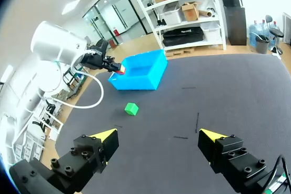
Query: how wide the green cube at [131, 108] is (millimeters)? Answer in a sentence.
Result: The real-world width of the green cube at [131, 108] is close to 45 millimetres.
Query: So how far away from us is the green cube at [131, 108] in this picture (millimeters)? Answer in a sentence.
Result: Looking through the camera, the green cube at [131, 108] is about 352 millimetres away.
